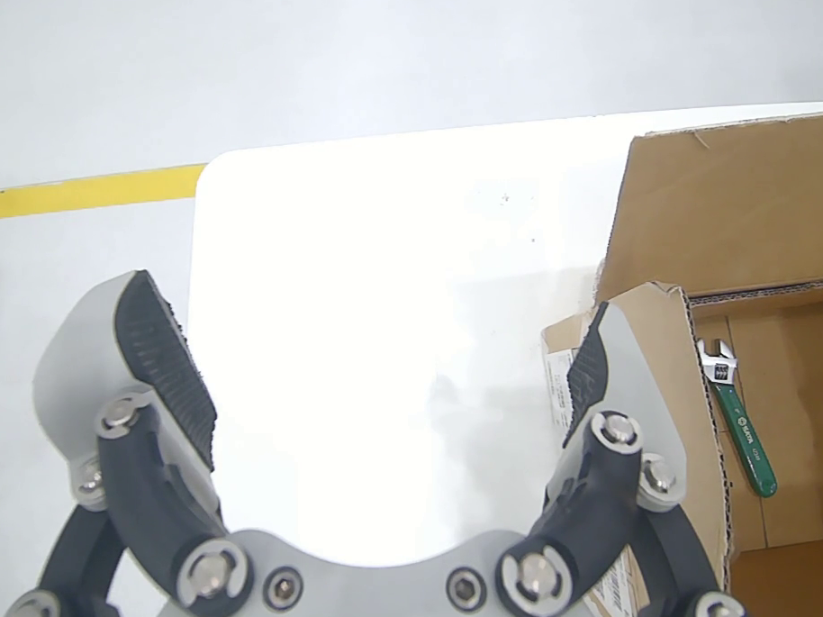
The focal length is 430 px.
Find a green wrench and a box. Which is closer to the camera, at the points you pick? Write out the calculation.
Green wrench: at (740, 427), depth ≈ 38.9 cm
Box: at (792, 203), depth ≈ 22.9 cm
Depths: 22.9 < 38.9
Closer: box
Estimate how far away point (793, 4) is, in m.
1.150
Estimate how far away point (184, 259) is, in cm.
121.4
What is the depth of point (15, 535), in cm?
112.3
